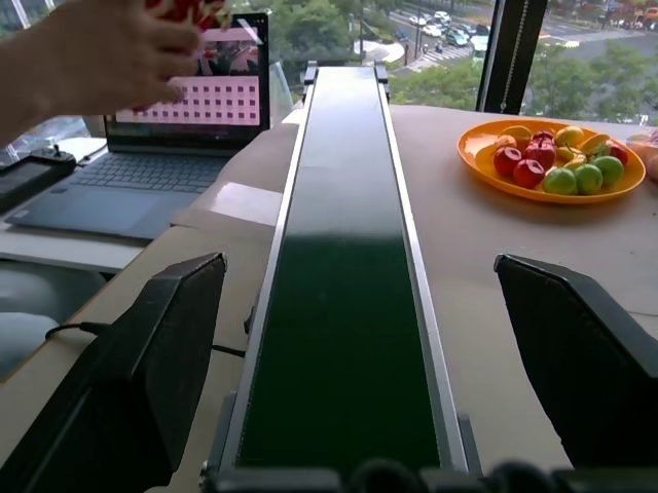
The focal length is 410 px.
Give me the range from the camera to point (149, 298).
7.3 cm
In this image, which is closer: point (277, 283) or point (365, 396)?
Point (365, 396)
point (148, 188) vs point (296, 371), which is further away
Point (148, 188)
Next, the distance between point (296, 371) and point (365, 396).
3.0 cm
Please tell me the depth of point (142, 344) as seen from the camera.
6.2 cm
Depth of point (160, 383) from the viewer?
6.4 cm
What is the Euclidean distance between point (277, 283) and point (149, 298)?
13.3 cm
